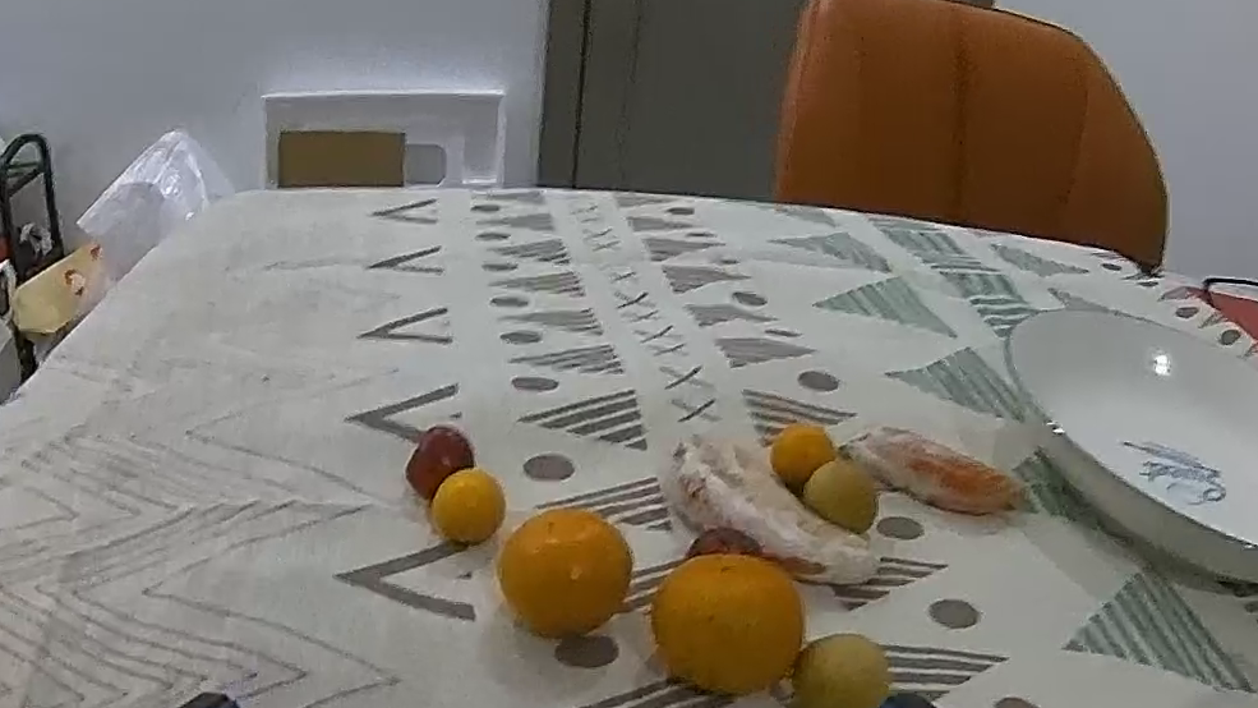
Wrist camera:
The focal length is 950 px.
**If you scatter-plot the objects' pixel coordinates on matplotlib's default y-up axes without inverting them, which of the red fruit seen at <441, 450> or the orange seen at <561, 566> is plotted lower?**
the red fruit

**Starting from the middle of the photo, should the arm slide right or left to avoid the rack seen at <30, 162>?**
right

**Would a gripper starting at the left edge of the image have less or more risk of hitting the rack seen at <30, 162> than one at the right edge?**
more

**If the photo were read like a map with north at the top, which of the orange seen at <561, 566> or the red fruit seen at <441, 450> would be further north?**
the red fruit

